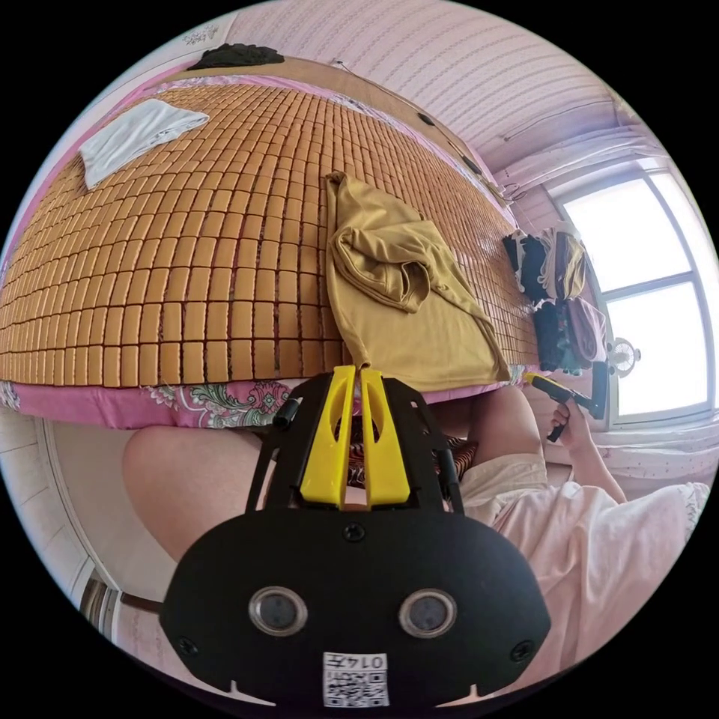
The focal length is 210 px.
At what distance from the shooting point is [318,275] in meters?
0.246

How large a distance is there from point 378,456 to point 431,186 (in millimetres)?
691

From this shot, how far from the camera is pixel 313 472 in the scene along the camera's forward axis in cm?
6.6

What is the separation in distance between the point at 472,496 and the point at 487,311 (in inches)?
16.84

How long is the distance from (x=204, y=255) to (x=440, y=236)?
41.6 cm

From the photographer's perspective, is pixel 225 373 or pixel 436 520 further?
pixel 225 373

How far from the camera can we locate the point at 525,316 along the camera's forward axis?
26.85 inches

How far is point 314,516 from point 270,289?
0.228m

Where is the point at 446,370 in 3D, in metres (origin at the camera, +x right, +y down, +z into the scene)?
(0.143, 0.004, 0.352)

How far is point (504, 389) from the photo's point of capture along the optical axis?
518 mm

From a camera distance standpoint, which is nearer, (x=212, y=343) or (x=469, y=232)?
(x=212, y=343)

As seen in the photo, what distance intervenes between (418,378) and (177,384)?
0.309m

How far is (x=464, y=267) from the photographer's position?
17.43 inches

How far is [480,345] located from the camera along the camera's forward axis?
0.415 m

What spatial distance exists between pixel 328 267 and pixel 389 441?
0.235m

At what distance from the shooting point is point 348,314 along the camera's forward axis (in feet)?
0.851

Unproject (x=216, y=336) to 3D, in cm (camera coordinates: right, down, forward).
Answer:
(-15.0, -3.1, 18.1)

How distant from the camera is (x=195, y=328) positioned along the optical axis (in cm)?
17.0

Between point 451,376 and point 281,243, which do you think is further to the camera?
point 451,376

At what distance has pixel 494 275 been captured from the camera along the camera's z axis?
552 millimetres

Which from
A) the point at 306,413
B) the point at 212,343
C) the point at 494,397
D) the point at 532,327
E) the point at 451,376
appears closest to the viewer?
the point at 306,413

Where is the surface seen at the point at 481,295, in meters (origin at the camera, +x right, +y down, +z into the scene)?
(0.294, -0.182, 0.467)

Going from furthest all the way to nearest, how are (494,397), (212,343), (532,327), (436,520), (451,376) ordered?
(532,327) → (494,397) → (451,376) → (212,343) → (436,520)
